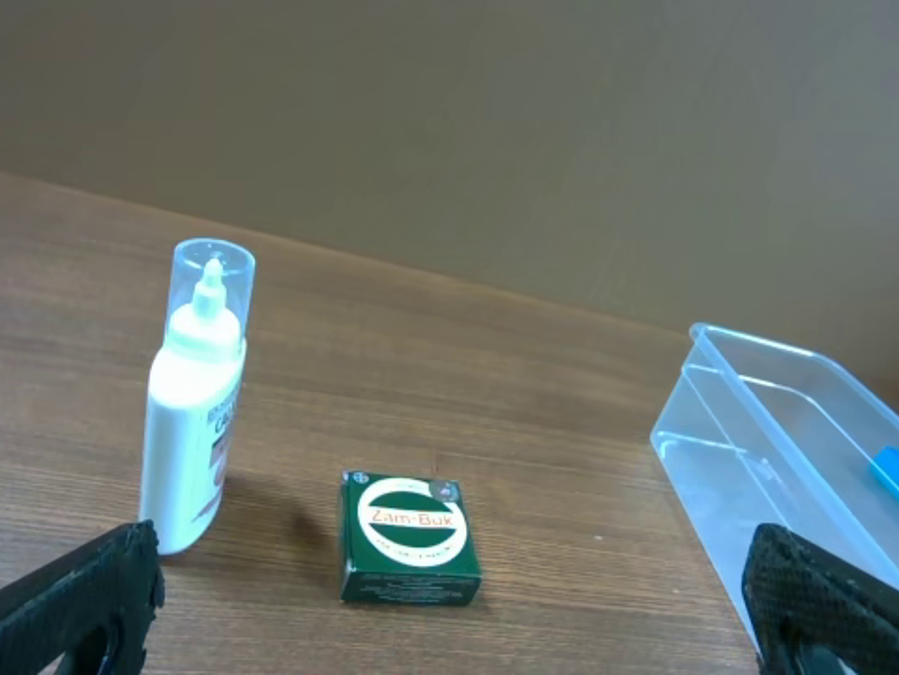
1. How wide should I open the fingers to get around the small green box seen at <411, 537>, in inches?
2.5 in
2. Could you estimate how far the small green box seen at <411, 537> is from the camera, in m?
0.289 m
